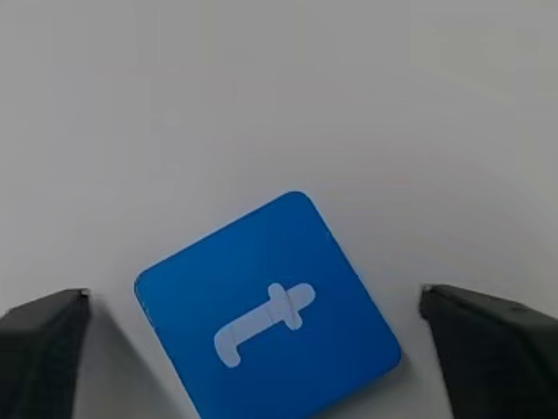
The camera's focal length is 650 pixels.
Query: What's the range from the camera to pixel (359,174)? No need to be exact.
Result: 0.11 metres
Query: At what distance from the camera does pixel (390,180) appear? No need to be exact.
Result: 0.12 metres
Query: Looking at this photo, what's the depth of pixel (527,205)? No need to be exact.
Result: 0.12 metres
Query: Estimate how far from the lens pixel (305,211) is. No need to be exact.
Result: 0.10 metres
